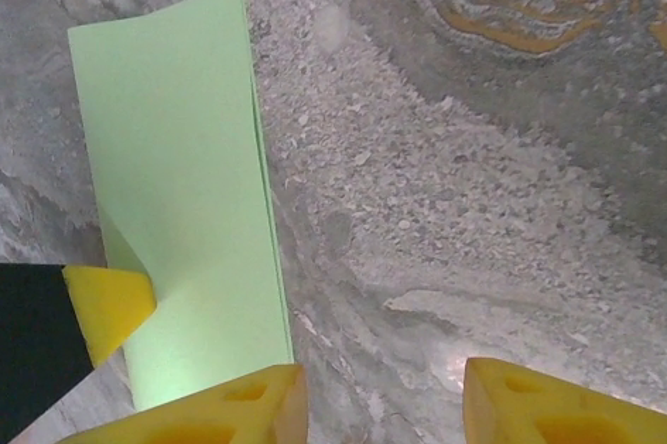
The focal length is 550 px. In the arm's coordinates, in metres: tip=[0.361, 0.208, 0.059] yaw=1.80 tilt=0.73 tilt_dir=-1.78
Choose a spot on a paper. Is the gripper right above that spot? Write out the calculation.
Paper: pixel (181, 193)
Where the gripper would land: (504, 309)
Gap right in the image ≈ -0.127 m
Gap up in the image ≈ 0.015 m
Image right, in the arm's axes = (cos(yaw), sin(yaw)) = (cos(1.80), sin(1.80)) = (-0.227, 0.974)
Image up, in the arm's axes = (-sin(yaw), cos(yaw)) = (-0.974, -0.227)
Move = gap right * image right + gap up * image up = -0.127 * (-0.227, 0.974) + 0.015 * (-0.974, -0.227) = (0.014, -0.127) m
New position = tip + move = (0.361, 0.208) + (0.014, -0.127) = (0.375, 0.081) m
Distance to move = sqrt(0.014^2 + (-0.127)^2) = 0.128 m
Lined up (within 0.02 m)? 0.128 >= 0.02, so no
